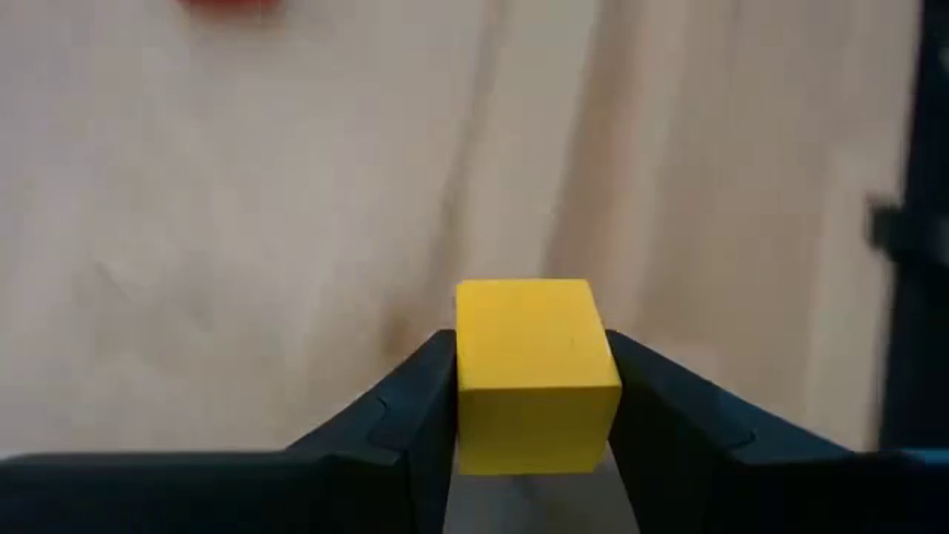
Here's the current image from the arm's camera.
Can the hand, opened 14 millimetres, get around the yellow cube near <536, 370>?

no

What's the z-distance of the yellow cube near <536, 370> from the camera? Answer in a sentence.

The z-distance from the camera to the yellow cube near <536, 370> is 87 millimetres.

